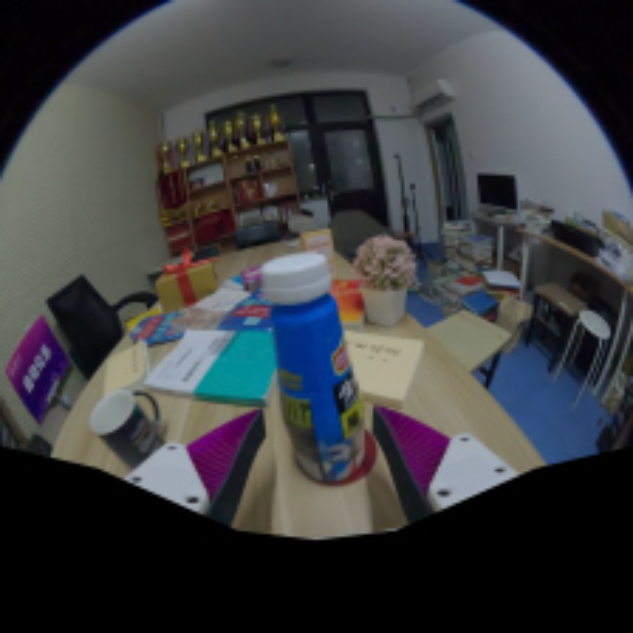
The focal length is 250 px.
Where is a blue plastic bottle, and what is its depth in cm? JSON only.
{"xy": [317, 374], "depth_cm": 15.3}
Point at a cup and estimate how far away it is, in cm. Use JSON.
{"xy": [125, 425], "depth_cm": 18.1}
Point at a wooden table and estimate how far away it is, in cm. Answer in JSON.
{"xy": [425, 363], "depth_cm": 35.2}
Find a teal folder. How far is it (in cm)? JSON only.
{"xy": [250, 363], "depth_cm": 39.5}
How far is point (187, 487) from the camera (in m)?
0.062
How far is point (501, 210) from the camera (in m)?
1.713
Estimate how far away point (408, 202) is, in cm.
314.0
